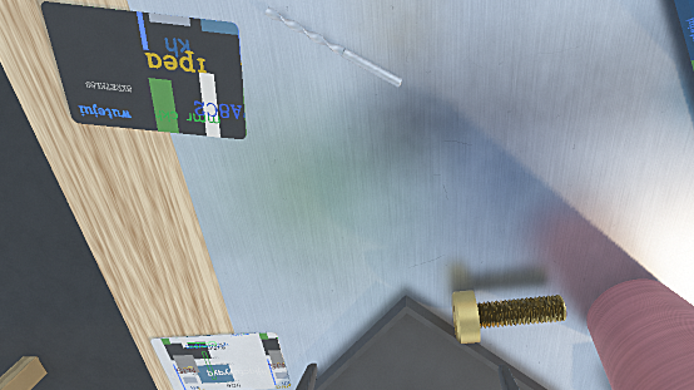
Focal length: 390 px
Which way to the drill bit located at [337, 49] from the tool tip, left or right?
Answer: Left
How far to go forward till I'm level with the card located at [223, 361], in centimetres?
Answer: 9.6cm
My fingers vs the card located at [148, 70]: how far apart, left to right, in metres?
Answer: 0.123m left
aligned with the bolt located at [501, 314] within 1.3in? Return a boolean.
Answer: False
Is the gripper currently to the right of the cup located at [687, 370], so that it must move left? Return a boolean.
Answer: False
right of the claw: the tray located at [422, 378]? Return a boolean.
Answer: True
